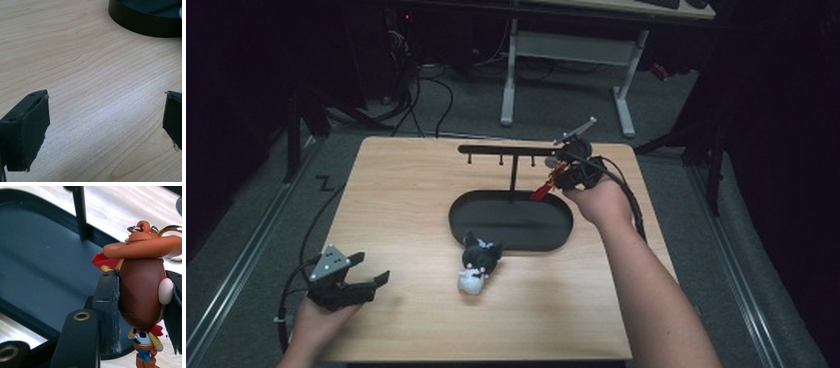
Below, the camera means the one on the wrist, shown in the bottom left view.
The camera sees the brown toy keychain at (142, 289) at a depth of 8.8cm.
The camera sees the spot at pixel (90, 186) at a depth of 31.5cm.
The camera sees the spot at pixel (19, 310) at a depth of 27.6cm.
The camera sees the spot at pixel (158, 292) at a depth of 8.7cm.
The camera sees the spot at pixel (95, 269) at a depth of 28.3cm.
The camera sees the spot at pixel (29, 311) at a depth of 27.5cm.
